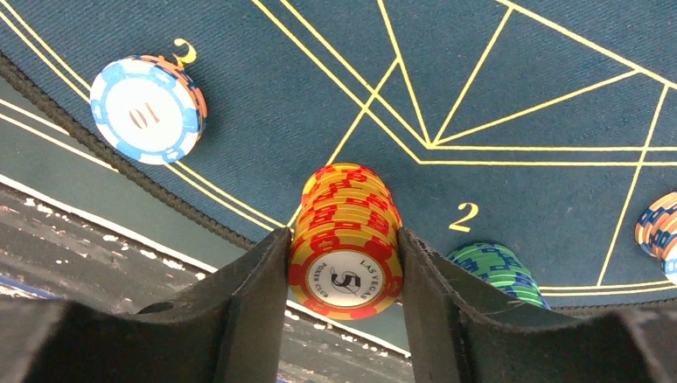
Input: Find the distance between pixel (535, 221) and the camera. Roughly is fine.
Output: ~7 in
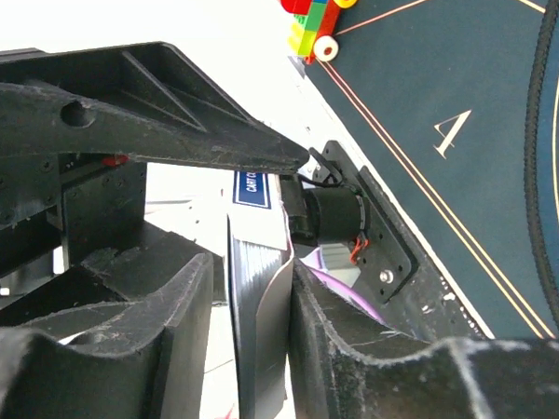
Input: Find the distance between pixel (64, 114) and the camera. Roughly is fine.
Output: ~5 in
